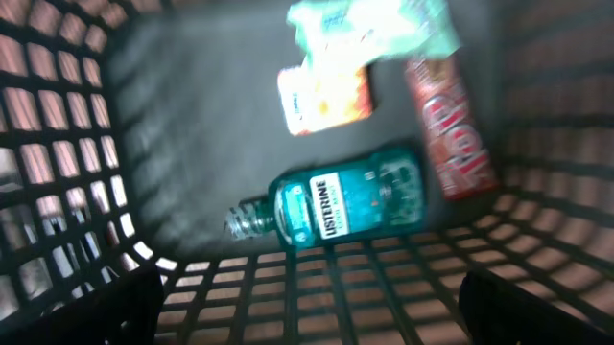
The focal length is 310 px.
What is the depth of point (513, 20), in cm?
26.3
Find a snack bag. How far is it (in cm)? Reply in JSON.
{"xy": [455, 148], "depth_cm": 28.7}
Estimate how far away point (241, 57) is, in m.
0.287
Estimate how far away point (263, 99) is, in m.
0.294
